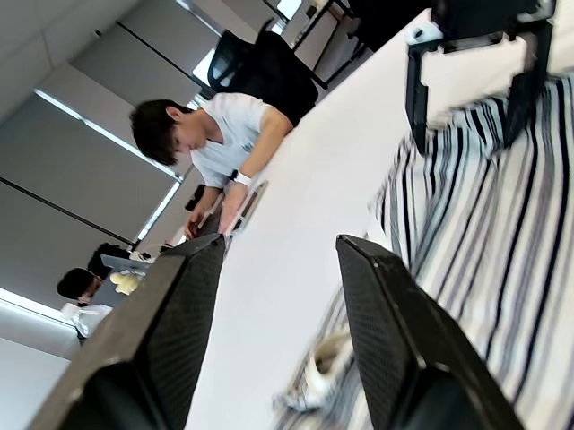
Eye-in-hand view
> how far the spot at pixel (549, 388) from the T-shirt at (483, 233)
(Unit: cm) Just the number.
9
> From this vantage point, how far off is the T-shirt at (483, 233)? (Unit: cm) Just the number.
18
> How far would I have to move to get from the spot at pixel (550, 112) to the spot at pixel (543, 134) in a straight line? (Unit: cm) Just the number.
2
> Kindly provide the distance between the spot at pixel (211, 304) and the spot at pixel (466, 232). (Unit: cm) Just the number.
18
